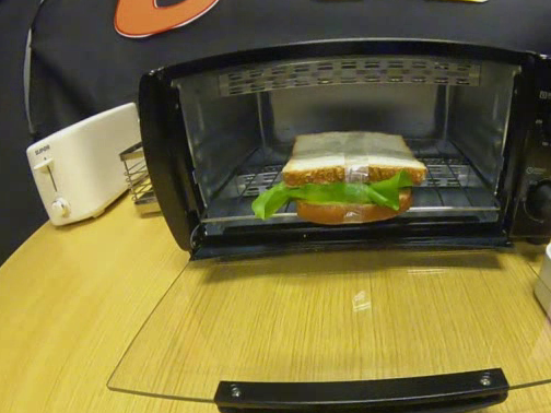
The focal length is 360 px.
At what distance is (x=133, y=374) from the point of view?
206mm

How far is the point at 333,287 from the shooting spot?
0.247 meters

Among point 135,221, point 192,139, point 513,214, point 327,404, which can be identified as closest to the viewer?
point 327,404

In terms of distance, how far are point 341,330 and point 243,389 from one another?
0.087 metres

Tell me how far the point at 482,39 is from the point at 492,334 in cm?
60.4

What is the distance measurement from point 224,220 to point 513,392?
0.244 metres

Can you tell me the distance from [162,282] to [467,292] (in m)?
0.257

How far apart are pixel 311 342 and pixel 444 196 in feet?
0.570

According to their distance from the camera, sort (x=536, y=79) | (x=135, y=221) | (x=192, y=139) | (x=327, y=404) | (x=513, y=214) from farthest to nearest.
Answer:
(x=135, y=221)
(x=192, y=139)
(x=513, y=214)
(x=536, y=79)
(x=327, y=404)

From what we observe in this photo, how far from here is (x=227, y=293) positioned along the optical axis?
0.267 meters

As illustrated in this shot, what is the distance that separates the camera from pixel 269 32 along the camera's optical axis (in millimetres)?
593

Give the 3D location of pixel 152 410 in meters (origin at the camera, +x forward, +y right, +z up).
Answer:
(0.175, -0.091, -0.130)

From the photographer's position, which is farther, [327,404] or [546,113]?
[546,113]

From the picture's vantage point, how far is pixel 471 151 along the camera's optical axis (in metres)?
0.286

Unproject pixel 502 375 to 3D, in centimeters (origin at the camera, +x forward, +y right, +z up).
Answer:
(11.4, 9.8, -8.6)

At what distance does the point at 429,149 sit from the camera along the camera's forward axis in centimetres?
39.3

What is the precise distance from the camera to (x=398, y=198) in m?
0.223

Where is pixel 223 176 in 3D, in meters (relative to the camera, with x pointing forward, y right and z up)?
(0.335, -0.051, 0.033)

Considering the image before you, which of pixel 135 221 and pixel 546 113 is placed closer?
pixel 546 113

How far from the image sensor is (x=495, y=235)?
0.234m

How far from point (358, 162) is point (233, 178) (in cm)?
15.1

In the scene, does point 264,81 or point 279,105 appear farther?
point 279,105

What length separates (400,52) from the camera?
199 mm
